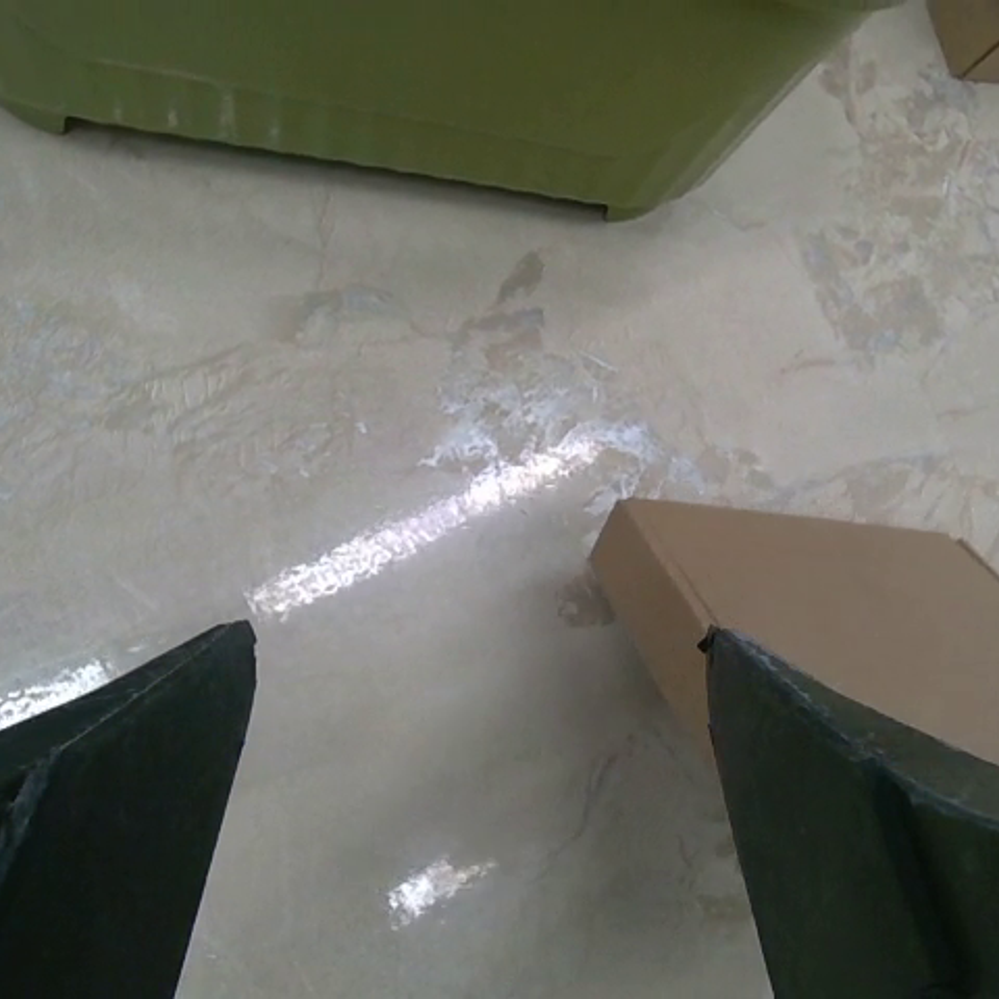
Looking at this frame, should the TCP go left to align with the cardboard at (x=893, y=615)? No
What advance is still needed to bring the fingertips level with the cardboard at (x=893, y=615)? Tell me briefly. About 82 millimeters.
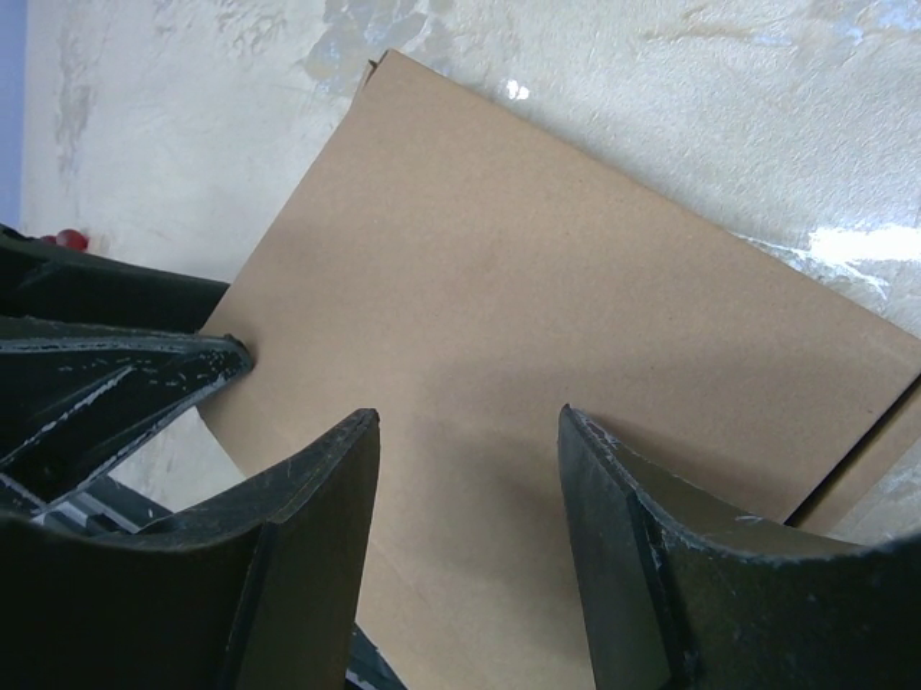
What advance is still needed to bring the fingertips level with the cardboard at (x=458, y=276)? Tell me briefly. About 48 millimeters.
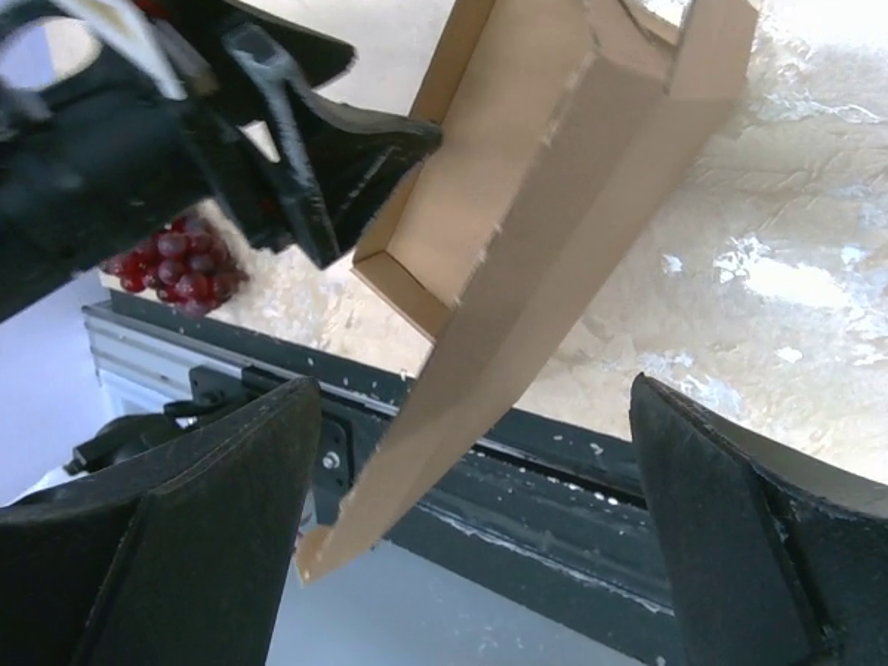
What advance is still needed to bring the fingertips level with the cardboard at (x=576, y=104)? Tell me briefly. About 16 millimeters.
